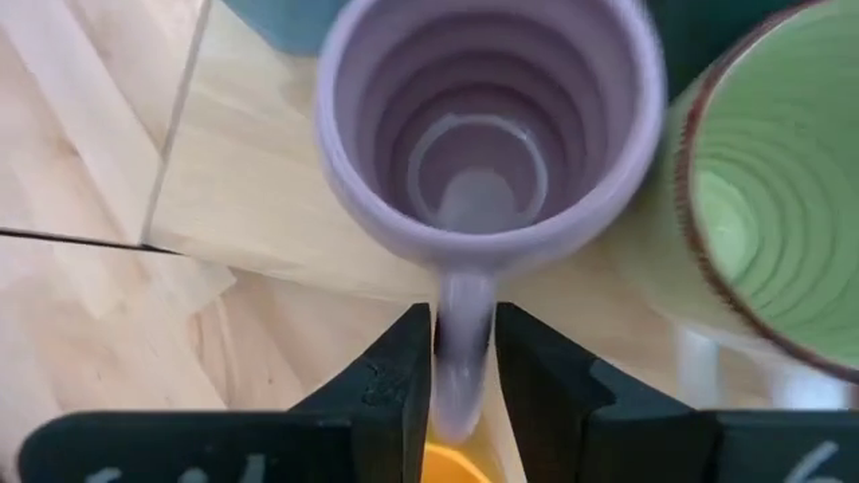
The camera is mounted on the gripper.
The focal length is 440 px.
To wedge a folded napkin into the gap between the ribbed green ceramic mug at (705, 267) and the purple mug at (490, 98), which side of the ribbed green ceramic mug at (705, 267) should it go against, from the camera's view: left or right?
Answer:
Left.
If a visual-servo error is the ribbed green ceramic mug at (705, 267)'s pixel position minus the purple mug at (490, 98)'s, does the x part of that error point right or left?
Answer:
Right.
